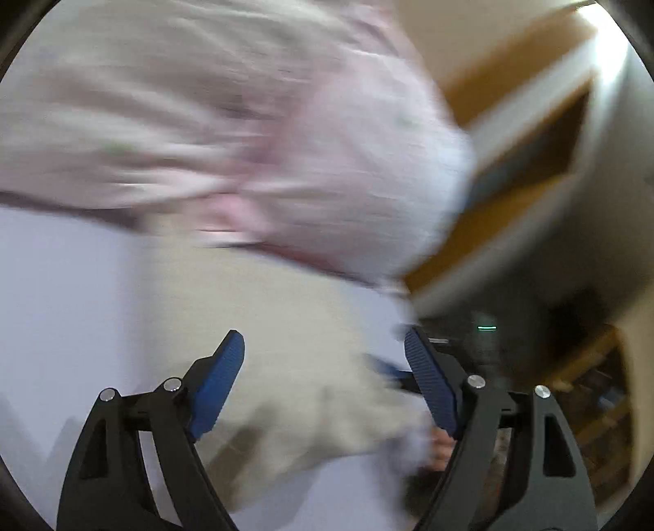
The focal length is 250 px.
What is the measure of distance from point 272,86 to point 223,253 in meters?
0.175

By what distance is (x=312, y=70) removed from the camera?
0.205 meters

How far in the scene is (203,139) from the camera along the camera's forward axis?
0.184 meters

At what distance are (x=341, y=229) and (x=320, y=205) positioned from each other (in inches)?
2.01

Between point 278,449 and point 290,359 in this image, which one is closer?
point 278,449

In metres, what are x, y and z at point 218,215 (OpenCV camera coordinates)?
(-0.113, -0.053, 0.239)

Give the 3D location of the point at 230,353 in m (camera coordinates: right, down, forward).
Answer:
(-0.043, 0.038, 0.100)

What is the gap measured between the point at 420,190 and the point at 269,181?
0.708 ft

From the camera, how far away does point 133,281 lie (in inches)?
5.97

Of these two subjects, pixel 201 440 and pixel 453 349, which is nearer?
pixel 201 440

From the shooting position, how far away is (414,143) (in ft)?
1.003

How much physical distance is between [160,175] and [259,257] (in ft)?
0.488

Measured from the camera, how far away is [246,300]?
0.234 m

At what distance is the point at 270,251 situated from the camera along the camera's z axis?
312 mm

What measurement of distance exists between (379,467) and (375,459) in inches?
0.44

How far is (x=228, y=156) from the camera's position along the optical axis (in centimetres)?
21.4

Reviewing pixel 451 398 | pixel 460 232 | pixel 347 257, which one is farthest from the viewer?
pixel 460 232

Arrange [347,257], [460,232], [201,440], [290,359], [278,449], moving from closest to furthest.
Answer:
[201,440]
[278,449]
[290,359]
[347,257]
[460,232]

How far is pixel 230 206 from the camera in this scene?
25.5 centimetres

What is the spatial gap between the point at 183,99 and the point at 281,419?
273mm

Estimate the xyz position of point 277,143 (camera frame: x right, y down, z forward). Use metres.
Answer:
(-0.056, -0.137, 0.252)

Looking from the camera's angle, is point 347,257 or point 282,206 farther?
point 347,257

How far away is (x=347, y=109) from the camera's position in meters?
0.259
